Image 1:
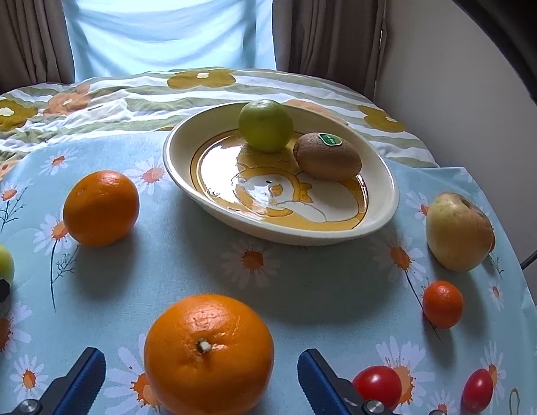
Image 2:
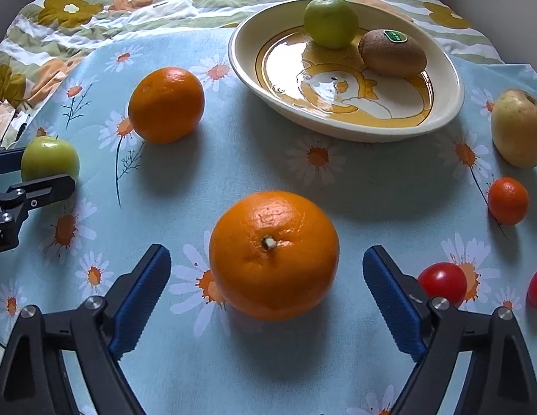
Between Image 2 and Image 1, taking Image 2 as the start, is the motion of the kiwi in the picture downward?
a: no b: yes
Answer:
b
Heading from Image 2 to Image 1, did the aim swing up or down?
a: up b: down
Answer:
a
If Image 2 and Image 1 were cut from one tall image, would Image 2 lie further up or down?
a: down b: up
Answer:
a
